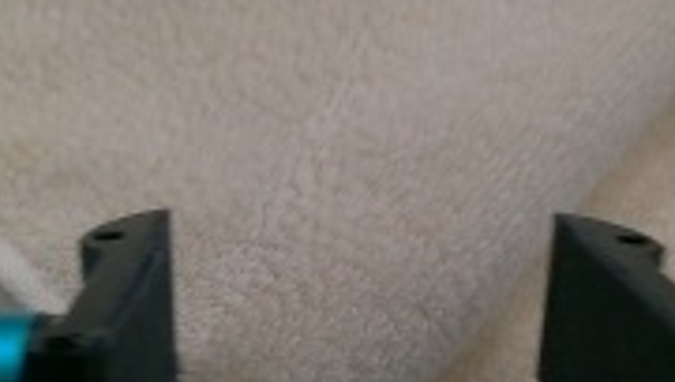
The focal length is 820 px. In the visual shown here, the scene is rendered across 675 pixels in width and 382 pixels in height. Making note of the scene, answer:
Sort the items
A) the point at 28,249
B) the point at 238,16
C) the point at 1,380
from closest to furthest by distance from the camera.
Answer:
the point at 1,380 → the point at 28,249 → the point at 238,16

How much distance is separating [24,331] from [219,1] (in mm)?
106

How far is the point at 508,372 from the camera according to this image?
12.7cm

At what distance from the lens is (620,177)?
0.16 meters

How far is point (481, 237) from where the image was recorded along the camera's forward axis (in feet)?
0.41

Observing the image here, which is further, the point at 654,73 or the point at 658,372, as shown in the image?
the point at 654,73

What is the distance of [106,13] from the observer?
0.536 feet

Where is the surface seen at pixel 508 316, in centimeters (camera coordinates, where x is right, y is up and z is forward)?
(2.8, -2.1, 13.5)

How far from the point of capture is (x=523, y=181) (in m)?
0.14

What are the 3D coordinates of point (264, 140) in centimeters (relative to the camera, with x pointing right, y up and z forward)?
(-1.3, 0.9, 14.6)

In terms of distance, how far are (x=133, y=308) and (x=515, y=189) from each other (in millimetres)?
76

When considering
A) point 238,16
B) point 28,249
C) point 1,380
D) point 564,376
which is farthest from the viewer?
point 238,16

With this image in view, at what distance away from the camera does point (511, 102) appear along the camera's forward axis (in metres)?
0.15

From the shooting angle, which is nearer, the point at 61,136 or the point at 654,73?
the point at 61,136

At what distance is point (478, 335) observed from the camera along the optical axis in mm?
132

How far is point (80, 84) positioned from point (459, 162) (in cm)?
7.2

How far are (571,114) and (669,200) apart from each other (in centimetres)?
2.7

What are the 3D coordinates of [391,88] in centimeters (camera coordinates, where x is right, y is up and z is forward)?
(1.0, 1.9, 15.6)

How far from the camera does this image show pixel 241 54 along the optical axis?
6.41 inches

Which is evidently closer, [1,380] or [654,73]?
[1,380]

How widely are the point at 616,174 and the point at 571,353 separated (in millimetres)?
77

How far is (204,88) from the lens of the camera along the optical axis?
156mm
